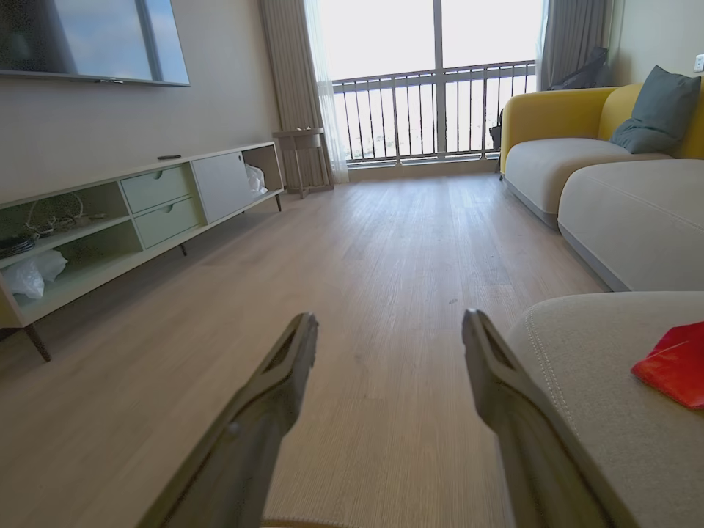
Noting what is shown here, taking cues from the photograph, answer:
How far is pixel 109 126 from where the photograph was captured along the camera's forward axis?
5.869 feet

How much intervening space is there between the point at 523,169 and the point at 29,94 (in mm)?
2276

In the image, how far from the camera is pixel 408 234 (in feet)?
6.238

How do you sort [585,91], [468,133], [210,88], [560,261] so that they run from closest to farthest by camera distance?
[560,261] < [585,91] < [210,88] < [468,133]

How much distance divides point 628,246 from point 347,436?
893mm

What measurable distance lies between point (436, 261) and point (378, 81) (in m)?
2.503

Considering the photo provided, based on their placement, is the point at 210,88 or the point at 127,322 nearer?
the point at 127,322

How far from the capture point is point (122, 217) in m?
1.506

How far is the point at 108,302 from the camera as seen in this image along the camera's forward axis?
5.320ft

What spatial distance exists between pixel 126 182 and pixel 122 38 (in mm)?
821

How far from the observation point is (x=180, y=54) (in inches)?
84.85

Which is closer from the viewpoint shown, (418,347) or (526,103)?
(418,347)

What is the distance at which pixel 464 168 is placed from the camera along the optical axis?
3327 millimetres

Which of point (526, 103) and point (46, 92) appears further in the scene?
point (526, 103)

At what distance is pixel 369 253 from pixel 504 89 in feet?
7.945

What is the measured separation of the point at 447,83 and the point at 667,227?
2934 mm

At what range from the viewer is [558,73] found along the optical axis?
9.178 feet

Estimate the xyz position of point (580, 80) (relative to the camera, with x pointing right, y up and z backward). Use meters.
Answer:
(1.751, 1.414, -2.602)

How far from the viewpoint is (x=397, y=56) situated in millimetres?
3248

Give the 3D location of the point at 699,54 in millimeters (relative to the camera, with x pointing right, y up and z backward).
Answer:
(1759, 1069, -1619)

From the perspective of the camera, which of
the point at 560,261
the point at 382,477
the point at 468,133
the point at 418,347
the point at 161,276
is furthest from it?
the point at 468,133

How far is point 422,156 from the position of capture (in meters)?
3.544

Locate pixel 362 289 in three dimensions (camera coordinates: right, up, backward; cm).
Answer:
(4.4, -9.8, -139.1)
